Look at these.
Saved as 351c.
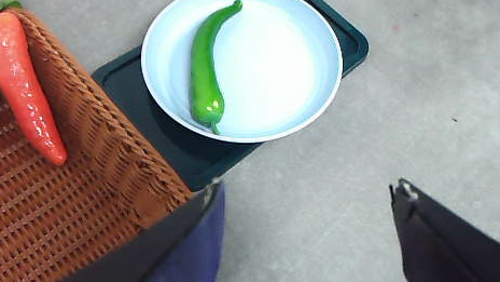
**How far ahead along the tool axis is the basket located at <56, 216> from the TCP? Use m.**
about 0.23 meters

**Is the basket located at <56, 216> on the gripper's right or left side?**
left

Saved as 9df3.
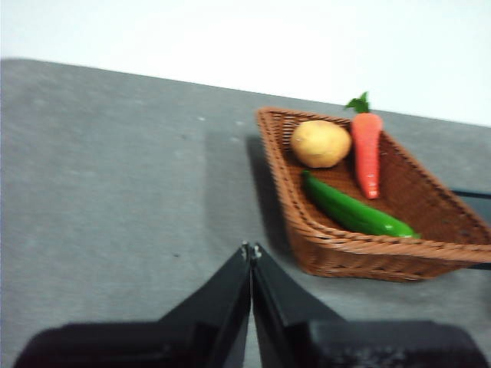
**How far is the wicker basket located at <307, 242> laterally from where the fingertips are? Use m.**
right: 0.04 meters

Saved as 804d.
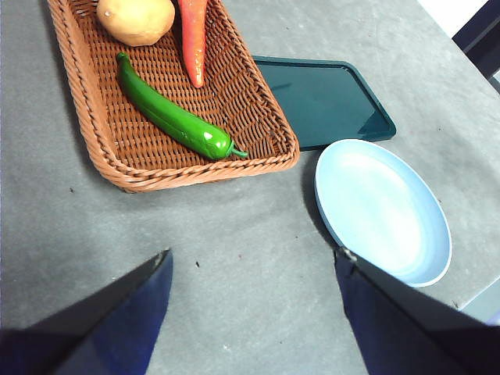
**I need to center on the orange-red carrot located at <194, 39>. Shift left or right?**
left

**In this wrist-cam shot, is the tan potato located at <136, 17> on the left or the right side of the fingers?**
left

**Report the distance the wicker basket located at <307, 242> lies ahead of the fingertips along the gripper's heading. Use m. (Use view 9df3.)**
about 0.13 meters

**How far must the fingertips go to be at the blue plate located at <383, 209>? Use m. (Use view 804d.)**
about 0.37 meters

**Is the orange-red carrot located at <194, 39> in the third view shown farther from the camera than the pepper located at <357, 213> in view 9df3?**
yep

